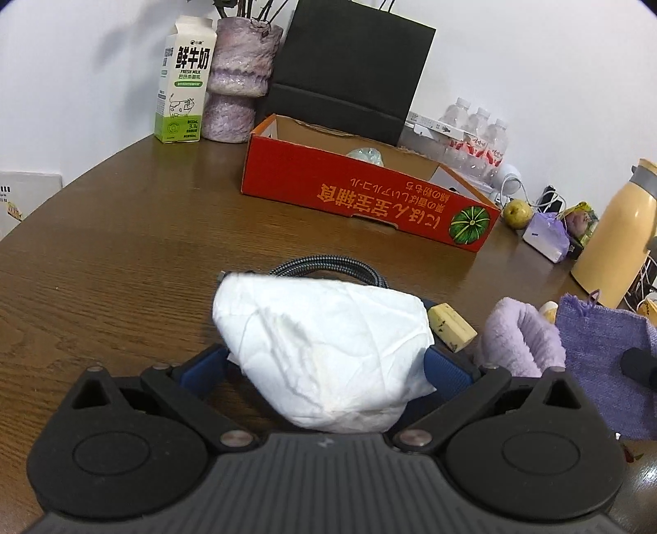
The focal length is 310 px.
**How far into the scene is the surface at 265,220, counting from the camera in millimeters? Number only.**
302

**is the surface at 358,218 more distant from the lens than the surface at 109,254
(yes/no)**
Yes.

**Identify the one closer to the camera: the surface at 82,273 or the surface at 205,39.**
surface at 82,273

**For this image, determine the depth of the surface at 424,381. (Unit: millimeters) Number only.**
131

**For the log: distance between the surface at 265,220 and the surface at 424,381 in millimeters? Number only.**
226

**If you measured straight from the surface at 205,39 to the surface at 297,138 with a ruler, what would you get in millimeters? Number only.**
252

